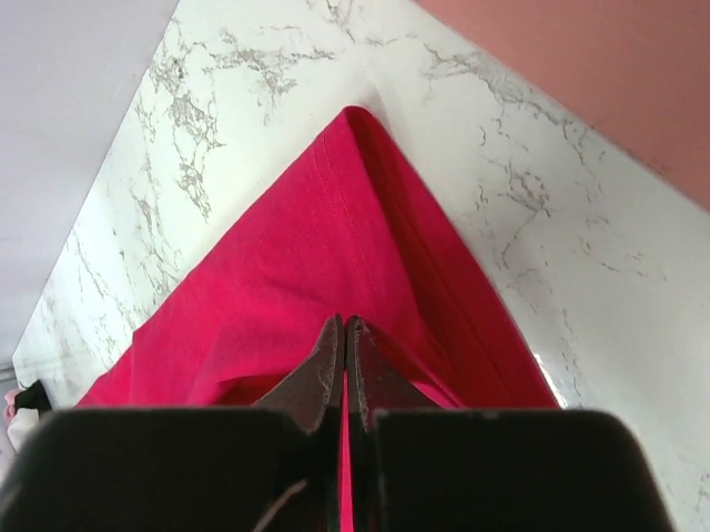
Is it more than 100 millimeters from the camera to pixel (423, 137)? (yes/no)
Yes

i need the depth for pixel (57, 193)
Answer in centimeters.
42.4 centimeters.

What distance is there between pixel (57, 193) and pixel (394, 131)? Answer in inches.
It comes to 15.3 inches.

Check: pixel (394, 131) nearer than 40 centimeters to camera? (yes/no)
Yes

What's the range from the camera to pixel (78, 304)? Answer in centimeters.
That's 50.5 centimeters.

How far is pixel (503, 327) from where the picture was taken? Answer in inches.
That's 6.5 inches.

